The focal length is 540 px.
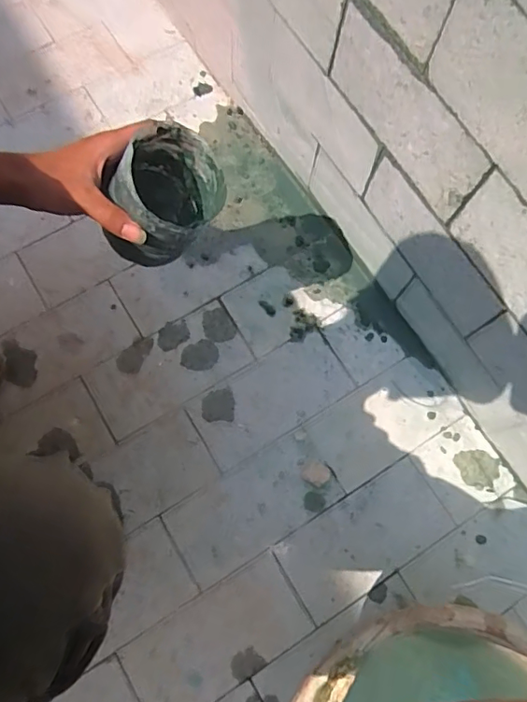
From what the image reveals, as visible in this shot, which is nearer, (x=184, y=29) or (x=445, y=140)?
(x=445, y=140)

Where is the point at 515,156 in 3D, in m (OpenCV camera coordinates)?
(0.190, -0.147, 0.406)

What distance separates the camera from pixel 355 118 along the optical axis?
1.844ft

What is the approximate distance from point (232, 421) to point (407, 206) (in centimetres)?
32.7

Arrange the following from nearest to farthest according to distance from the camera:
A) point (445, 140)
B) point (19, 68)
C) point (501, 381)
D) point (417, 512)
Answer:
point (445, 140)
point (501, 381)
point (417, 512)
point (19, 68)

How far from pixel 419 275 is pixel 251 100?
36.7cm

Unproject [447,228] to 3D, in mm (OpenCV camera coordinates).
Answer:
(178, -119, 522)

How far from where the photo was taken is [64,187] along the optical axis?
429mm

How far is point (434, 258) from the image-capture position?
1.875 ft

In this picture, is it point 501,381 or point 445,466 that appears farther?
point 445,466

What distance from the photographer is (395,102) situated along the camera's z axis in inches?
19.53

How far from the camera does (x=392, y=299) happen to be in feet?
2.332

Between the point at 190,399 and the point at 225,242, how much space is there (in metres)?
0.229

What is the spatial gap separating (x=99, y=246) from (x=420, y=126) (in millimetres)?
456

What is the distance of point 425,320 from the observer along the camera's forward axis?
0.671m

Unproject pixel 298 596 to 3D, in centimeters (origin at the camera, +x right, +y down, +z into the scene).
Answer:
(4.0, 28.0, 61.7)

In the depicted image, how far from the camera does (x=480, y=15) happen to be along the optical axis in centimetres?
36.7

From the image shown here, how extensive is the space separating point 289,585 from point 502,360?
345 millimetres

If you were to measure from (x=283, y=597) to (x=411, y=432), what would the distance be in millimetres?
250

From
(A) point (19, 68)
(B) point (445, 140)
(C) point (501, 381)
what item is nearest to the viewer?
(B) point (445, 140)

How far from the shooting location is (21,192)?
444 mm

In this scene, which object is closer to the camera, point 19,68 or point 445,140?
point 445,140

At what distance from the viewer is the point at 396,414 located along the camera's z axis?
0.685 m
